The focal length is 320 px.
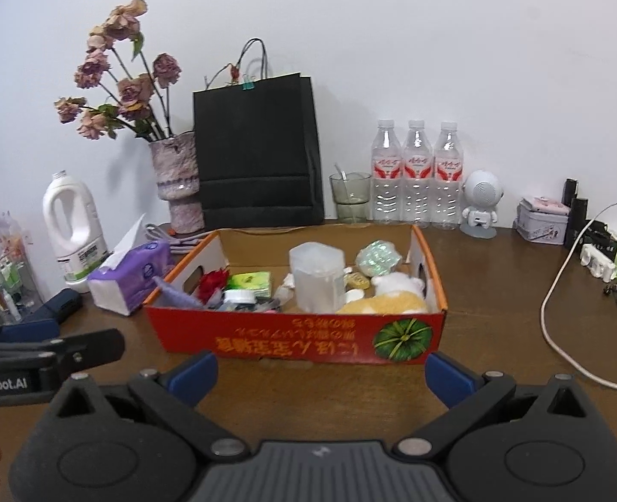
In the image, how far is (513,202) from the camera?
23.76 inches

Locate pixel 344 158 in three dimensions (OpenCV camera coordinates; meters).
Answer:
(0.078, -0.204, 0.681)

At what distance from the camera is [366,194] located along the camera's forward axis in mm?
647

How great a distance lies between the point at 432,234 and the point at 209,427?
0.62m

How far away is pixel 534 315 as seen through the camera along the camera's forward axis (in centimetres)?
35.0

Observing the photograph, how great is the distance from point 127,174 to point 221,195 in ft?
1.47

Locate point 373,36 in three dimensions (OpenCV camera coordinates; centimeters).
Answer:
(12.8, -44.8, 54.3)

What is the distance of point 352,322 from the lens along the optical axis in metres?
0.29

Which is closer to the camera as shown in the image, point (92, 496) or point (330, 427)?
point (92, 496)

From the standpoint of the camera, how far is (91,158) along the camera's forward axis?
0.88 m

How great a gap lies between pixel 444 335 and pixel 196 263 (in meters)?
0.35

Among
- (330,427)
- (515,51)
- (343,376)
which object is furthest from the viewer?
(515,51)

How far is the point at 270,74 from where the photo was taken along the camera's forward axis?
2.084 ft

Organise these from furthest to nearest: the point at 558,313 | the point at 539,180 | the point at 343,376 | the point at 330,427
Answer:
1. the point at 539,180
2. the point at 558,313
3. the point at 343,376
4. the point at 330,427

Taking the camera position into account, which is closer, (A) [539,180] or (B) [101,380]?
(B) [101,380]

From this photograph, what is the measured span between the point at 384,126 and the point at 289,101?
0.632 feet

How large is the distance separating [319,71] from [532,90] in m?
0.46

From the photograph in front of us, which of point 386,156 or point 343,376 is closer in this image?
point 343,376

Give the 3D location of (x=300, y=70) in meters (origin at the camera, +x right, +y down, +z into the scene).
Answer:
(-0.021, -0.394, 0.616)

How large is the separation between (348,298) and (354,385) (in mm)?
135

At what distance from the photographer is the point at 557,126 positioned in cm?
49.5

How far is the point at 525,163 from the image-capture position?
55.8 centimetres

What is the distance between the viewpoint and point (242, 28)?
0.59 m
